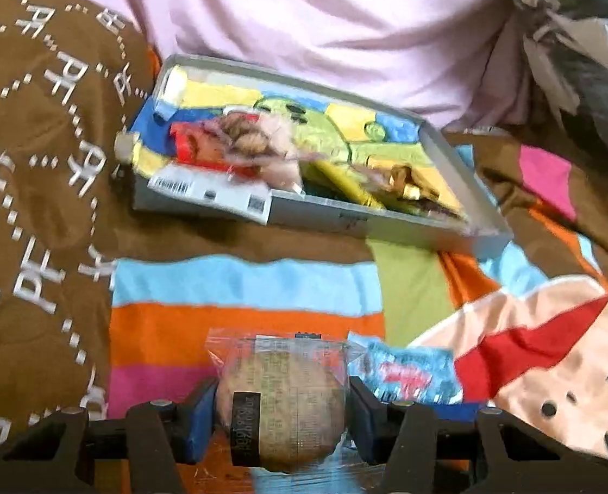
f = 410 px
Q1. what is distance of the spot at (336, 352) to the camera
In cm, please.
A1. That's 15 cm.

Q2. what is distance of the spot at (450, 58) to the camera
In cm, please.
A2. That's 59 cm.

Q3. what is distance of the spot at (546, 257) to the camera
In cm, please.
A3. That's 40 cm.

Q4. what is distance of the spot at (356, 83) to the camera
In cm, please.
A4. That's 53 cm.

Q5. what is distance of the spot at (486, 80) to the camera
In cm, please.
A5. That's 63 cm.

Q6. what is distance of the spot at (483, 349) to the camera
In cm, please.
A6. That's 33 cm.

